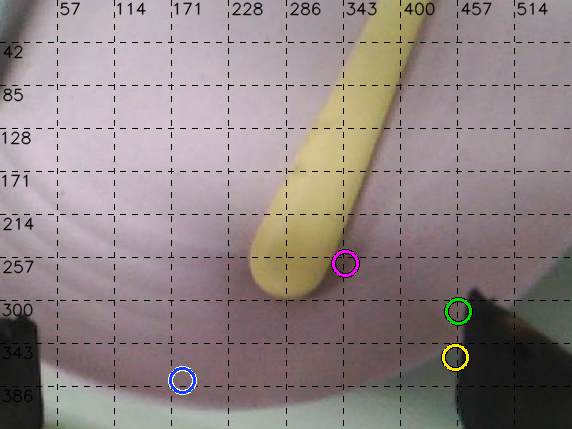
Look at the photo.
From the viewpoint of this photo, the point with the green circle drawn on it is 17.5 centimeters away.
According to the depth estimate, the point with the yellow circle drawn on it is 20.5 centimeters from the camera.
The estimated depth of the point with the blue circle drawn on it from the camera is 17.7 centimeters.
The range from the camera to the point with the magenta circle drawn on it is 19.5 centimeters.
